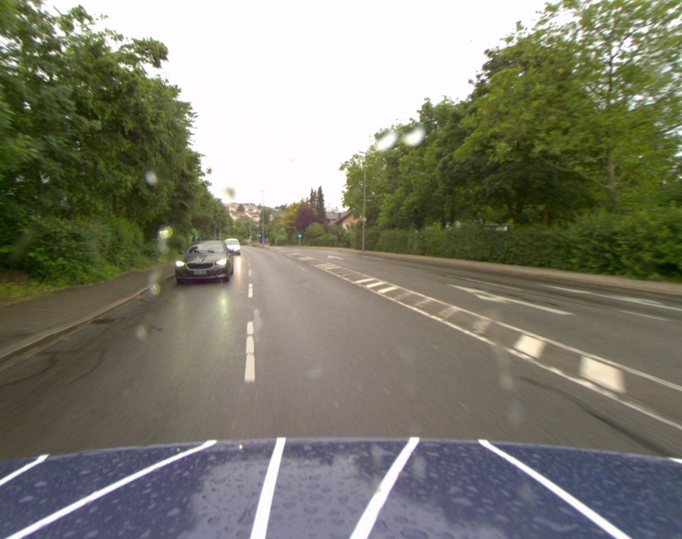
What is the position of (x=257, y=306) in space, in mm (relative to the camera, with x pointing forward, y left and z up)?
(9420, 2105, -875)

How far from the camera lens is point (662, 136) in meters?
18.0

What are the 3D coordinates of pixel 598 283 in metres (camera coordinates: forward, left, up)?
(14.93, -8.45, -0.38)

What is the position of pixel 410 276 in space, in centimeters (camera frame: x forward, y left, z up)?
(1659, -263, -25)

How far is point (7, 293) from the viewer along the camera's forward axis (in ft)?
32.3

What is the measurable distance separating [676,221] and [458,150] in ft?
35.8

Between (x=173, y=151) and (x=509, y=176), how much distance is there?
16.7 metres

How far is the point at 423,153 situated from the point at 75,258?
24.0 metres

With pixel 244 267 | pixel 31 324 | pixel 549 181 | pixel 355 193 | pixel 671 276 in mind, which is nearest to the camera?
pixel 31 324

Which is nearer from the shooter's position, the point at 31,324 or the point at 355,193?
the point at 31,324

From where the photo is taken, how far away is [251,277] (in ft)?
51.0

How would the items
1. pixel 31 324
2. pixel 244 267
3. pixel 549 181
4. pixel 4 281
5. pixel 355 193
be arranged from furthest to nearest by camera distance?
pixel 355 193 → pixel 244 267 → pixel 549 181 → pixel 4 281 → pixel 31 324

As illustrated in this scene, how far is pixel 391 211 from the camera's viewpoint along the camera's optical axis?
3659 cm

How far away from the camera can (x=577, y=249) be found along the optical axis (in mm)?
16780

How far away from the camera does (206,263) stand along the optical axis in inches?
516

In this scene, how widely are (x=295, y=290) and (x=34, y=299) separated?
704cm

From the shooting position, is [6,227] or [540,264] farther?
[540,264]

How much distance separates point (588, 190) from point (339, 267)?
44.9ft

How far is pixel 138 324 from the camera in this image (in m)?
7.58

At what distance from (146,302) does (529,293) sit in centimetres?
1088

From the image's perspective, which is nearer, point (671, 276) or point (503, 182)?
point (671, 276)

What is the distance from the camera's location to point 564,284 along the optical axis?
15.0 metres

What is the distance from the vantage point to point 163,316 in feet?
26.8
